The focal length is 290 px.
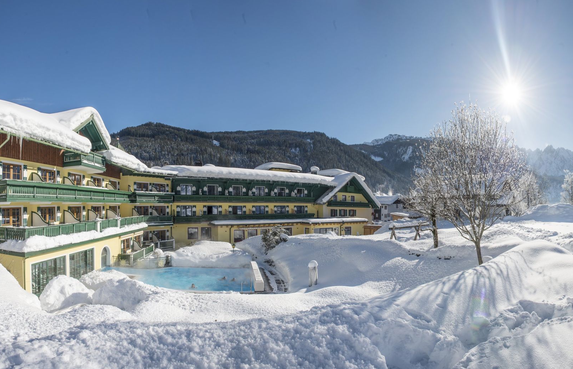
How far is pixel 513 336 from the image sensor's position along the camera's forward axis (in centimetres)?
514

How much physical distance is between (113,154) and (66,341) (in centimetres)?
2218

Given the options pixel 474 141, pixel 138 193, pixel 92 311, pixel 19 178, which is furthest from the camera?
pixel 138 193

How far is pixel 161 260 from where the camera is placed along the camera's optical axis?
73.4 ft

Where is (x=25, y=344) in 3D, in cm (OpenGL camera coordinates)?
(-403, -247, -447)

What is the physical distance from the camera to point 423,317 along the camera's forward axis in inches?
236

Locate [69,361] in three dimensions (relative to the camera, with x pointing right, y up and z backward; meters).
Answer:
(-3.19, -2.61, -4.26)

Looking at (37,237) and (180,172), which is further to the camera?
(180,172)

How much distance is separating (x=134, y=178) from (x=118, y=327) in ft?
87.4

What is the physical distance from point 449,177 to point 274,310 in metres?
9.28

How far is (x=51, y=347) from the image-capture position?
14.7 ft

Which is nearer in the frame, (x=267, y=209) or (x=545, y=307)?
(x=545, y=307)

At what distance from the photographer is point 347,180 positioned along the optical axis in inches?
1577

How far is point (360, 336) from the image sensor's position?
5.12 m

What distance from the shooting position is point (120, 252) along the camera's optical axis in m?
22.8

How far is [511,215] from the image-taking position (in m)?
46.9

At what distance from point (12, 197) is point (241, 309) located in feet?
39.4

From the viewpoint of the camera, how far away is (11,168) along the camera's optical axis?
1507 centimetres

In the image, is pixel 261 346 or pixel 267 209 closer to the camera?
pixel 261 346

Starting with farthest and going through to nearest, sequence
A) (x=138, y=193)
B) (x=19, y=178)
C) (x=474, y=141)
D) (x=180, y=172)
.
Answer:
(x=180, y=172) > (x=138, y=193) > (x=19, y=178) > (x=474, y=141)

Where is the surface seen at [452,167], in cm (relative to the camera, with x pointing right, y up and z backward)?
(728, 76, -1268)

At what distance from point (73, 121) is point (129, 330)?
19080mm

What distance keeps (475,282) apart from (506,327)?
2580 mm
